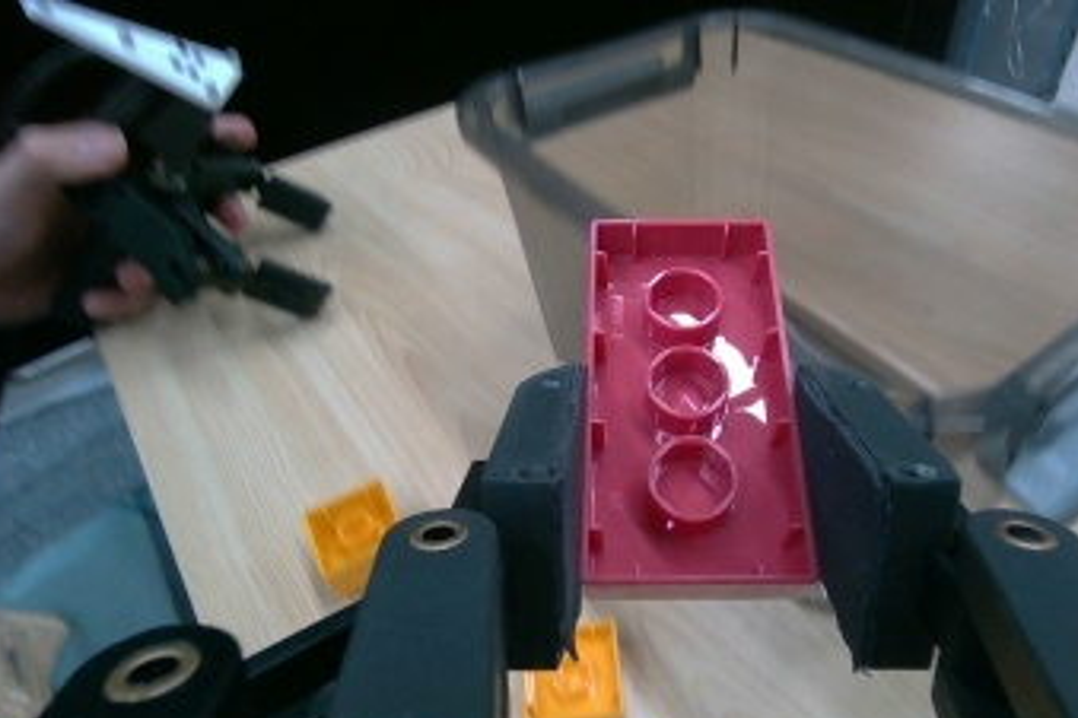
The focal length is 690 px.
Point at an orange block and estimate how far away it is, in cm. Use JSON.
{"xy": [573, 694], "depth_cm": 21.9}
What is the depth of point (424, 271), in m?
0.41
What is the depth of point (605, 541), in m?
0.09
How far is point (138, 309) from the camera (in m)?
0.38
